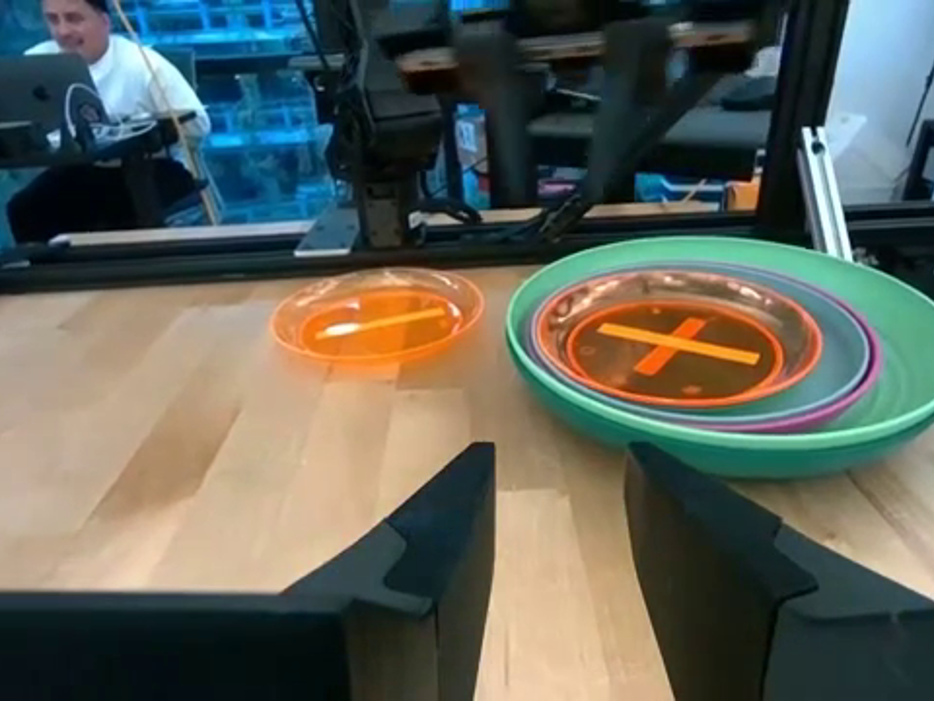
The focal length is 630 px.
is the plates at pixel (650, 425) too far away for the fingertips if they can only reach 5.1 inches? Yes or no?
Yes
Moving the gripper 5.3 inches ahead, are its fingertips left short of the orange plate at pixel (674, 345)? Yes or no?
Yes
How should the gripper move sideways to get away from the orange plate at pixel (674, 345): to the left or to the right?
left
